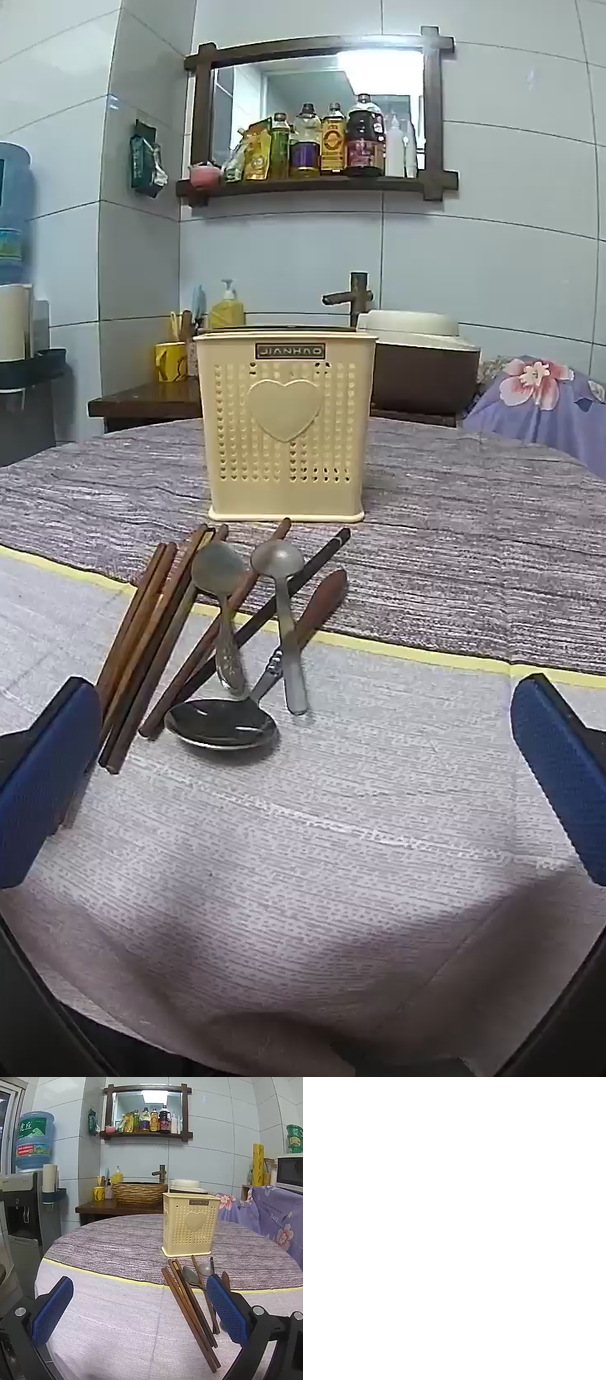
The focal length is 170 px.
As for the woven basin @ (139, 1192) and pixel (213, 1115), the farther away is pixel (213, 1115).
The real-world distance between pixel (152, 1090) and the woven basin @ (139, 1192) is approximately one thousand fourteen millimetres.
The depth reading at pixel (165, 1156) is one thousand two hundred ninety-five millimetres.
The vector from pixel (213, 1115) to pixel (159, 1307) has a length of one thousand five hundred forty millimetres.
